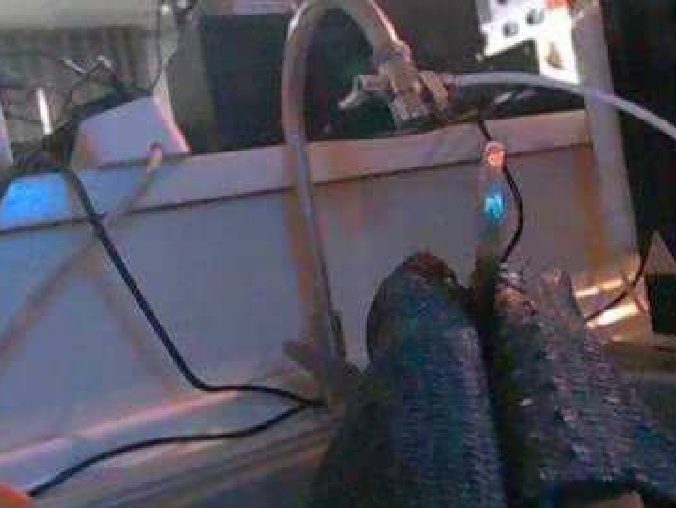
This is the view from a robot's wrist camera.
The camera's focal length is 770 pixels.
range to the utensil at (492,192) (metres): 0.098
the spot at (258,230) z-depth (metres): 0.647
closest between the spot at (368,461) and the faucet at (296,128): spot at (368,461)
